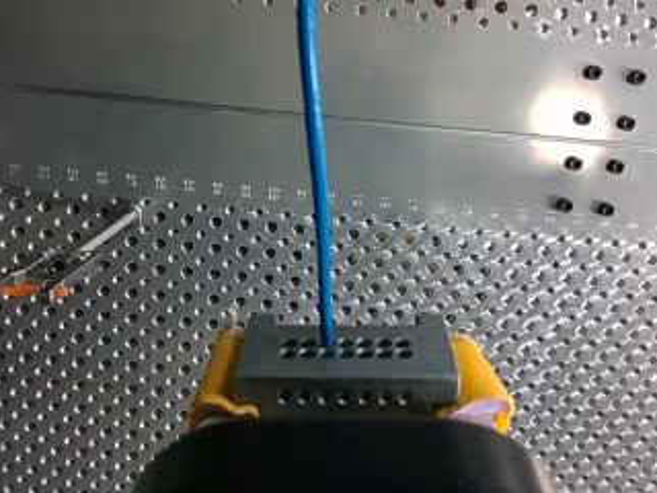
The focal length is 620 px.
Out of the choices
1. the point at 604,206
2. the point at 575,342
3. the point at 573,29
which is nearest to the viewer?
the point at 573,29

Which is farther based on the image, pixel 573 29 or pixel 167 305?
pixel 167 305

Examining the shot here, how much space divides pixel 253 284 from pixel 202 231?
54mm

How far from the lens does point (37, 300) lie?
0.464 metres

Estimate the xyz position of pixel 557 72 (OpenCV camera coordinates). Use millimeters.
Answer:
(153, -116, 416)

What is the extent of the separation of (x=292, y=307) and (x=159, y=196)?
126 millimetres

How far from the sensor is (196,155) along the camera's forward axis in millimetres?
433

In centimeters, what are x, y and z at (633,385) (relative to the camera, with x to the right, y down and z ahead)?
(23.9, 10.9, 48.2)

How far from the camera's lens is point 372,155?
432 mm

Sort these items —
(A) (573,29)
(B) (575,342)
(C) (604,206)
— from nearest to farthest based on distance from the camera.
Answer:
(A) (573,29)
(C) (604,206)
(B) (575,342)

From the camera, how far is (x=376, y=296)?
461mm

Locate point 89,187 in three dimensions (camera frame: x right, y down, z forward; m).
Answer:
(-0.168, -0.041, 0.440)

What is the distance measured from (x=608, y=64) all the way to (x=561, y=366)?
8.83 inches

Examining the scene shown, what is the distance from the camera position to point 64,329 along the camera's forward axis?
46.9 cm

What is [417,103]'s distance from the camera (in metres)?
0.422

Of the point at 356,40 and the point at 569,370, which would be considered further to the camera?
the point at 569,370

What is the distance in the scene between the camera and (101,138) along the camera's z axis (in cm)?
43.0

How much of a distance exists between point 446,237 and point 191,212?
0.184 meters

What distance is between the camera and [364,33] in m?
0.410

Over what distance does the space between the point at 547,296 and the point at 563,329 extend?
3.1 cm

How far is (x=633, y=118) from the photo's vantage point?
0.424 metres

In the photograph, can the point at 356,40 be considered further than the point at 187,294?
No

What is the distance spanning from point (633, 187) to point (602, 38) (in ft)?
0.347
